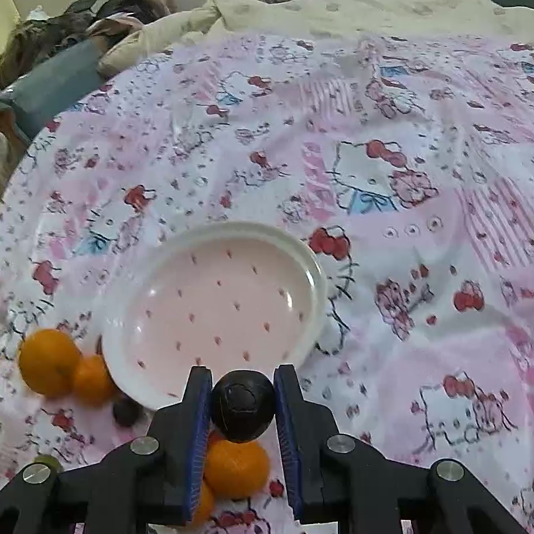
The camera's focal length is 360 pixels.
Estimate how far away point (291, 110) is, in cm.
50.5
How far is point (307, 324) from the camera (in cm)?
27.4
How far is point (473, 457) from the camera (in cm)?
17.8
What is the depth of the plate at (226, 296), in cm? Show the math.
Physical size ≈ 20.0 cm
Edges: (102, 338), (324, 278)
Size in pixels = √((324 − 102)² + (338 − 278)²) = 230 px
Distance from the camera = focal length × physical size ÷ size in pixels = 360 × 20.0 ÷ 230 = 31.3 cm
